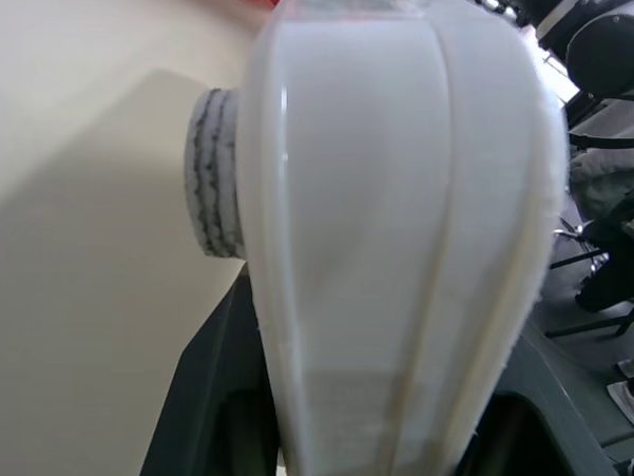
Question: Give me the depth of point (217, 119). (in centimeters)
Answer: 6.3

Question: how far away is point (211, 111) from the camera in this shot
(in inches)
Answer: 2.5

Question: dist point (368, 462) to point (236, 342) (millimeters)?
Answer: 27

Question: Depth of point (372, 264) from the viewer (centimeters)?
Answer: 5.6

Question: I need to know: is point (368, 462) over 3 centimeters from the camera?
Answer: Yep.

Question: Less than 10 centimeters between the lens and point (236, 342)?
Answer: Yep.

